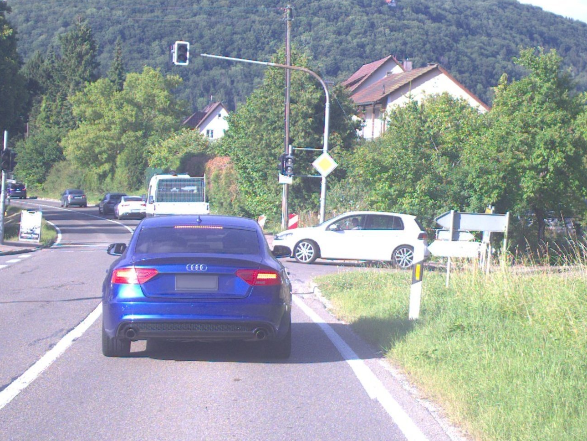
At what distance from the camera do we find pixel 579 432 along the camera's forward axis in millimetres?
9487

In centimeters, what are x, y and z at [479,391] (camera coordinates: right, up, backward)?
(139, -126, -1162)

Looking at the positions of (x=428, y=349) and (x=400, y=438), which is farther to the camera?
(x=428, y=349)

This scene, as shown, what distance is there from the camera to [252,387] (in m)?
12.9

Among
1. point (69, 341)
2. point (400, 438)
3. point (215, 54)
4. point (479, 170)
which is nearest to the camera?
point (400, 438)

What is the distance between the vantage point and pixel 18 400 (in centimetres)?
1180

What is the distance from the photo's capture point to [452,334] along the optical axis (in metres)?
15.6

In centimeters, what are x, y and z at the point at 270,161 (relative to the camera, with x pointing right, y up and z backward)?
(-108, 278, -7449)

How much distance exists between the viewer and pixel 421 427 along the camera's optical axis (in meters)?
10.7

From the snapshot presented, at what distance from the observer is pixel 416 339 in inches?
626

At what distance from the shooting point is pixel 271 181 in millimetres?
75415

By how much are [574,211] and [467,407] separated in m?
38.3

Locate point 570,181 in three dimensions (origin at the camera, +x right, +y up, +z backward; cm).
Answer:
(825, 116, -4626)

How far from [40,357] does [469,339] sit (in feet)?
13.4

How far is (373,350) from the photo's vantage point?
1612 cm

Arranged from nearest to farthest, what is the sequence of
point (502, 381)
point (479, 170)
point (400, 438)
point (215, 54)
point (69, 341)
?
point (400, 438) < point (502, 381) < point (69, 341) < point (479, 170) < point (215, 54)

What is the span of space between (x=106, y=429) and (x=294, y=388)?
272 cm

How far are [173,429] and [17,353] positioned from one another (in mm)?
5271

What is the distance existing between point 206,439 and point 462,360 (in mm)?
4160

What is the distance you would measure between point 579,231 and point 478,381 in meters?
37.5

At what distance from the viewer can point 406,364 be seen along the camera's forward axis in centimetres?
1474

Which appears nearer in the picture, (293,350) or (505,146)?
(293,350)

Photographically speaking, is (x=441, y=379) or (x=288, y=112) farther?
(x=288, y=112)
